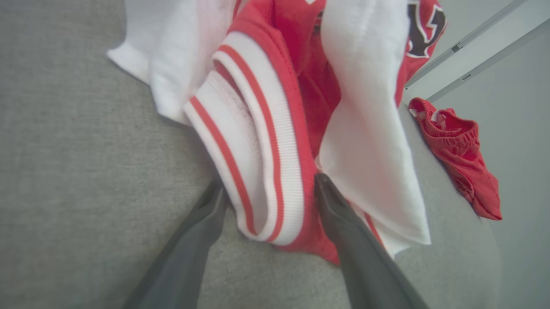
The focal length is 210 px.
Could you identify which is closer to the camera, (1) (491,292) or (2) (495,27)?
(1) (491,292)

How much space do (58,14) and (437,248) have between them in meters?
0.284

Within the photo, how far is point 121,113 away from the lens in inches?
2.93

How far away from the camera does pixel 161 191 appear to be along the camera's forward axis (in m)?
0.072

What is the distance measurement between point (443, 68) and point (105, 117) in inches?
47.64

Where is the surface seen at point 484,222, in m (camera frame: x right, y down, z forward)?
(0.324, 0.088, 0.312)

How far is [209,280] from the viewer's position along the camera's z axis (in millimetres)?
70

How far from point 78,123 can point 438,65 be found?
120.9 centimetres

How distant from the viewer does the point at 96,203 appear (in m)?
0.060

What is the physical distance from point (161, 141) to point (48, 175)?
0.108 ft

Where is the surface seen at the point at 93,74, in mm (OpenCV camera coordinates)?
(-66, -33, 74)

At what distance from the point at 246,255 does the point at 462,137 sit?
317mm

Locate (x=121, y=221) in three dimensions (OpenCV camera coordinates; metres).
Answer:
(-0.046, 0.017, 0.062)

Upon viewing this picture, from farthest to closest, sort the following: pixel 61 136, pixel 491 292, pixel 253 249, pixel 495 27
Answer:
pixel 495 27, pixel 491 292, pixel 253 249, pixel 61 136

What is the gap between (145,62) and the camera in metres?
0.088

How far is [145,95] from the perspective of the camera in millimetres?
83

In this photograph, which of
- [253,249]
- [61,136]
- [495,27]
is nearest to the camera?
[61,136]

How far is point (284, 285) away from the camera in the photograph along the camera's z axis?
0.084m

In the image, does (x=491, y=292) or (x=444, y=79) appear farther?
(x=444, y=79)

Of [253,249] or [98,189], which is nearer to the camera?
[98,189]

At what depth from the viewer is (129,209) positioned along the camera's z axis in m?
0.064

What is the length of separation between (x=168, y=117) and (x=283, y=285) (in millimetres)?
82

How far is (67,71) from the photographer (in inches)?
2.74
